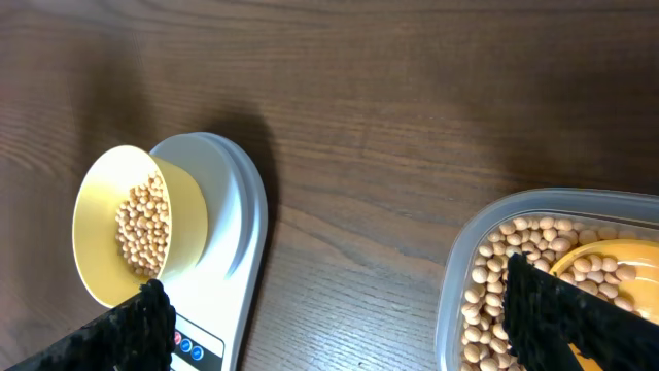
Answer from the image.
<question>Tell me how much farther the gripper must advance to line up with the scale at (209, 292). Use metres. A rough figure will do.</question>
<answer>Roughly 0.14 metres.</answer>
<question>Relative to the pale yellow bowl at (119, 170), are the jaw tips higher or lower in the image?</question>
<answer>Lower.</answer>
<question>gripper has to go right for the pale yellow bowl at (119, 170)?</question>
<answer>No.</answer>
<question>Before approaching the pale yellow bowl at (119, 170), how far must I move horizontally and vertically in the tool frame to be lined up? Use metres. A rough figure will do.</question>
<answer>Left 0.17 metres and down 0.03 metres.</answer>
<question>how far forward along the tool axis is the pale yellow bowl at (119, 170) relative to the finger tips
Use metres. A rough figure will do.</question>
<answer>Roughly 0.18 metres.</answer>
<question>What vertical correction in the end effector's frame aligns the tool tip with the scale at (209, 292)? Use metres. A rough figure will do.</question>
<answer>Down 0.13 metres.</answer>
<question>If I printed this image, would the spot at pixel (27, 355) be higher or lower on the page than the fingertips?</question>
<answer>Lower.</answer>
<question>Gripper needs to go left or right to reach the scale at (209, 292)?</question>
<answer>Left.</answer>
